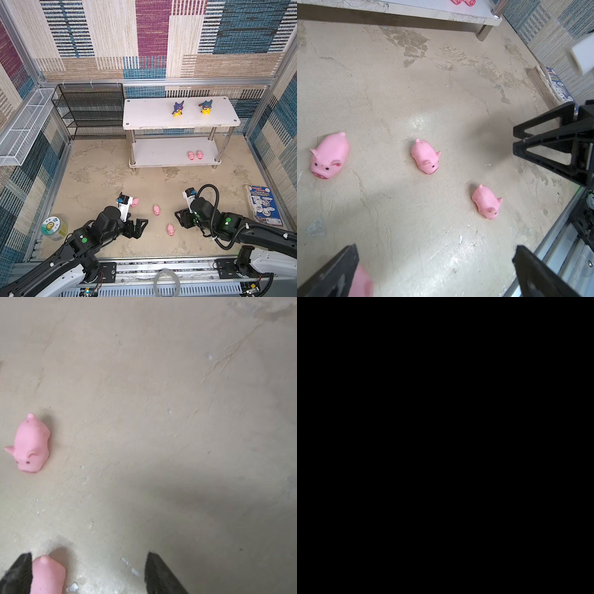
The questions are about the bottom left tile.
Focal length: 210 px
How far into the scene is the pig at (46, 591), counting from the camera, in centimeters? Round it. 14cm.
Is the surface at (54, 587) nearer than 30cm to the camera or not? Yes.
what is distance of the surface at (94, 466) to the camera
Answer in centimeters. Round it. 18cm.
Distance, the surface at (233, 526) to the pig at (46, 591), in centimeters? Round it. 14cm.
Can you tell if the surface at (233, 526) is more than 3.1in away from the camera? Yes.
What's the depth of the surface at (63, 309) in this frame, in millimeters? 223mm.
